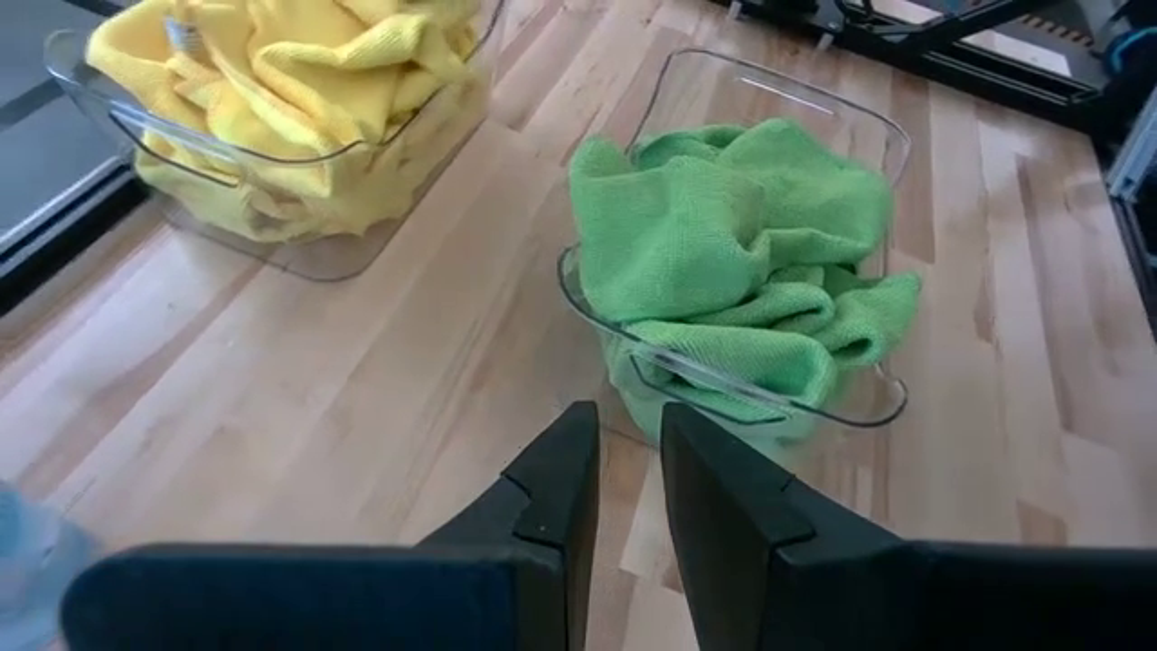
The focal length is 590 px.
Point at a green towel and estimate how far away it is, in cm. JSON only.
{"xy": [733, 219], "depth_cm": 27.5}
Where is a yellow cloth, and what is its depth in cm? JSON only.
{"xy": [308, 80], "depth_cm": 29.9}
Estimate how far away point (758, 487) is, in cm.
7.1
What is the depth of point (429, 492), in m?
0.303
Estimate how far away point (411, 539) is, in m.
0.288
